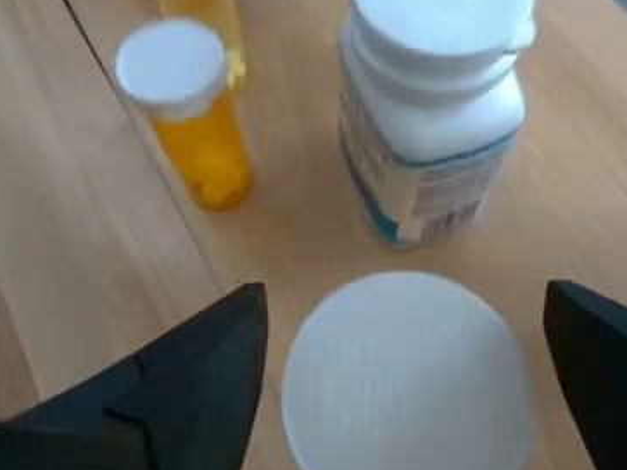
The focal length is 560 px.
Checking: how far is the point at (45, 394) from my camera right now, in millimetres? 307 mm.
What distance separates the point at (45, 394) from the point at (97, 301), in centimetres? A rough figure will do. The distance is about 5 cm.
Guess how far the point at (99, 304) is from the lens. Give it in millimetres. Maybe 326 mm.
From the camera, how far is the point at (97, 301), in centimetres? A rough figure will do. About 33 cm.
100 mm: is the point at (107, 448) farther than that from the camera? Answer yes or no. No
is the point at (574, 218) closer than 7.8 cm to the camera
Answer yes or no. No
